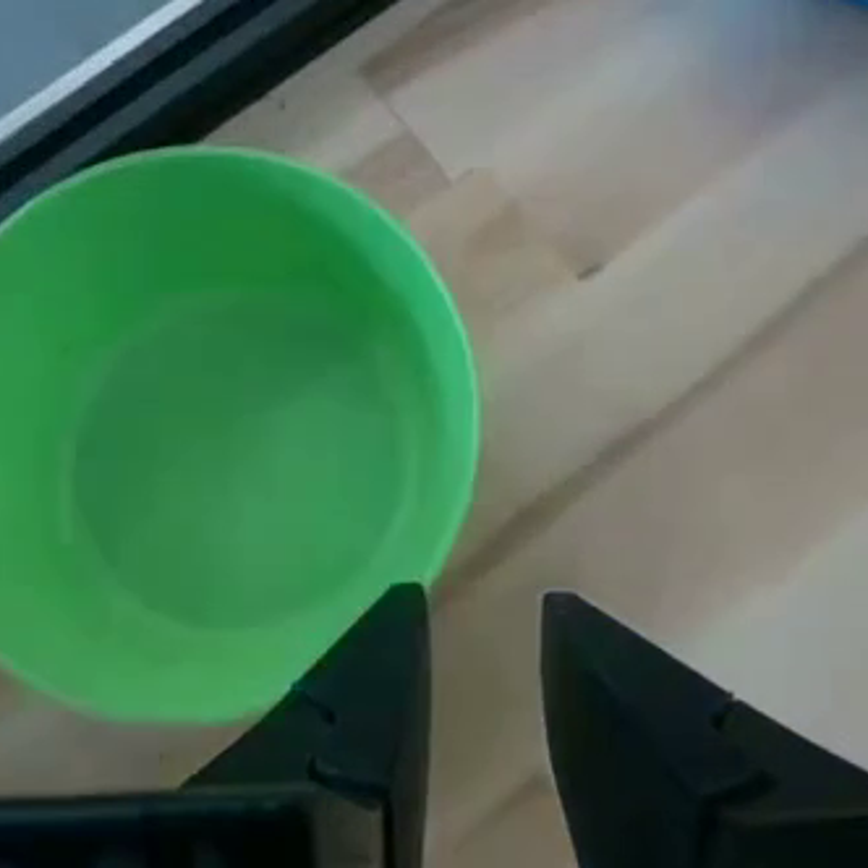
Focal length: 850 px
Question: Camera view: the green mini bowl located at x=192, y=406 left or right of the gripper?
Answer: Looks like left.

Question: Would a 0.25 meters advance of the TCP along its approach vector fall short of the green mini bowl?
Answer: no

